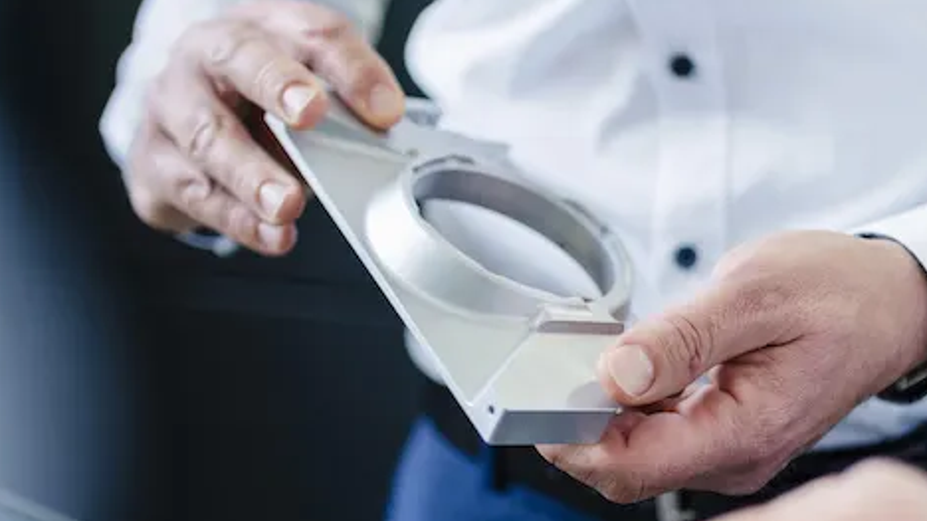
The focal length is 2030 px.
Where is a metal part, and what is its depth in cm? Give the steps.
Pixel: (458, 292)
Opposite edges: (331, 113), (605, 426)
Apparent size = √((605 - 331)² + (426 - 113)²) = 416 px
True size ≈ 14.6 cm
Depth = focal length · true size / apparent size = 2030 · 14.6 / 416 = 71.2 cm
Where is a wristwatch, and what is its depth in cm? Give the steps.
Pixel: (926, 367)
Opposite edges: (896, 238), (924, 397)
Apparent size = √((924 - 896)² + (397 - 238)²) = 161 px
True size ≈ 6.6 cm
Depth = focal length · true size / apparent size = 2030 · 6.6 / 161 = 83.2 cm
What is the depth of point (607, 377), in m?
0.673
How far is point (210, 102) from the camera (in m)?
0.908
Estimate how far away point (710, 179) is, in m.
0.937
